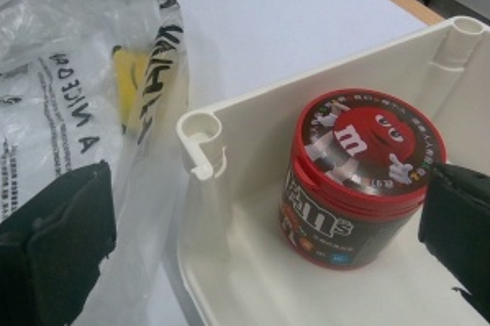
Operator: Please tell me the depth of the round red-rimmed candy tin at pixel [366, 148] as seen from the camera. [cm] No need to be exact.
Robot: about 15cm
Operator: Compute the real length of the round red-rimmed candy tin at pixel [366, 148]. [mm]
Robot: about 92mm
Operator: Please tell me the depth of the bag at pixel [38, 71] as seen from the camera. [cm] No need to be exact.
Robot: about 28cm
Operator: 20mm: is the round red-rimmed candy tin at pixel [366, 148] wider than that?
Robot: yes
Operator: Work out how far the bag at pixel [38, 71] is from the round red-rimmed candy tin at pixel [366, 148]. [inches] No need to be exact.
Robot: about 10in
